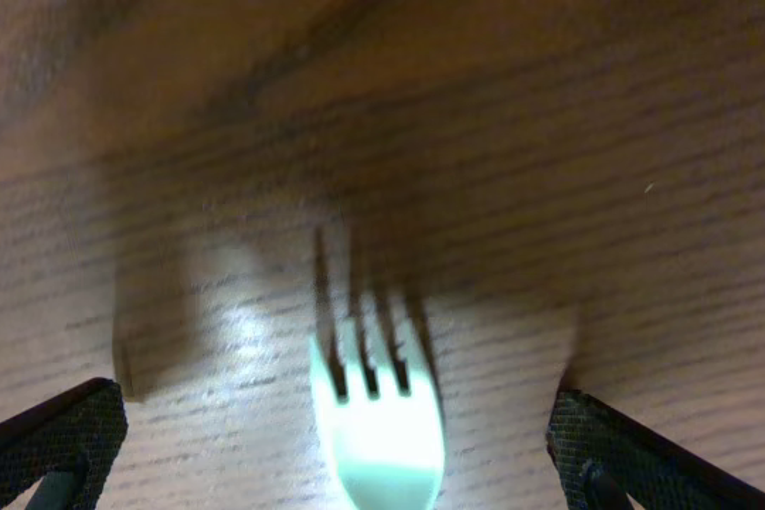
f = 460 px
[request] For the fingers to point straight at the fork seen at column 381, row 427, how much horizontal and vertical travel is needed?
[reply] Roughly 1.1 cm right and 0.5 cm down.
